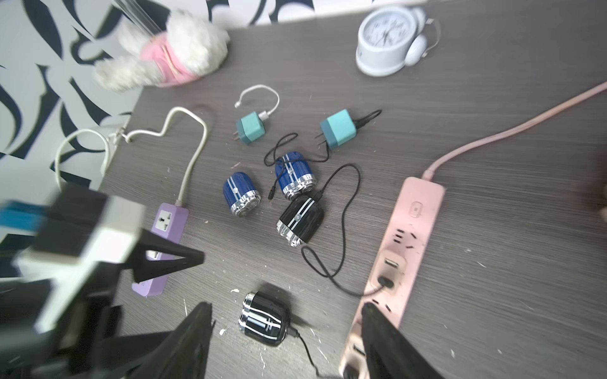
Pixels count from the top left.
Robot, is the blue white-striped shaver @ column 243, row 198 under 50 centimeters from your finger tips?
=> yes
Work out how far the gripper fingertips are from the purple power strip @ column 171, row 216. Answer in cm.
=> 39.1 centimeters
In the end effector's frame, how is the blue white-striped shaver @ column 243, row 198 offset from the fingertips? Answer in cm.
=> 8.6 centimeters left, 8.1 centimeters down and 25.1 centimeters forward
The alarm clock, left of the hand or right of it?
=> right
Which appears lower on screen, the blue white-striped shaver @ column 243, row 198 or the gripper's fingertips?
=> the gripper's fingertips
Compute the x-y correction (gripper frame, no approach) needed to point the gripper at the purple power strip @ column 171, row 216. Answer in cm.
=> 23.6 centimeters left and 13.6 centimeters down
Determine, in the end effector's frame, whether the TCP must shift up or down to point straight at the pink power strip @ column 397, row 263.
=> down
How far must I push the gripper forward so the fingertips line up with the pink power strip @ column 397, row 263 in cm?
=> 12.6 centimeters
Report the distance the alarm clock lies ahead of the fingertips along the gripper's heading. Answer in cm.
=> 31.6 centimeters
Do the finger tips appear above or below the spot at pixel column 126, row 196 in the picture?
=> below
